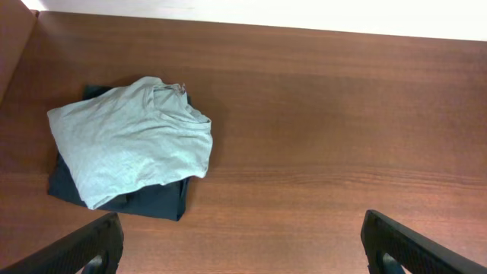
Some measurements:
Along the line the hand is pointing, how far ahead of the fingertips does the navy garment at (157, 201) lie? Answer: 10.9 inches
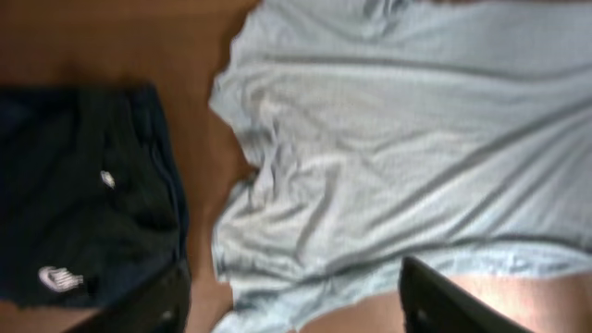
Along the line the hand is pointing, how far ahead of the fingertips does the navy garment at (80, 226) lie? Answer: 6.6 inches
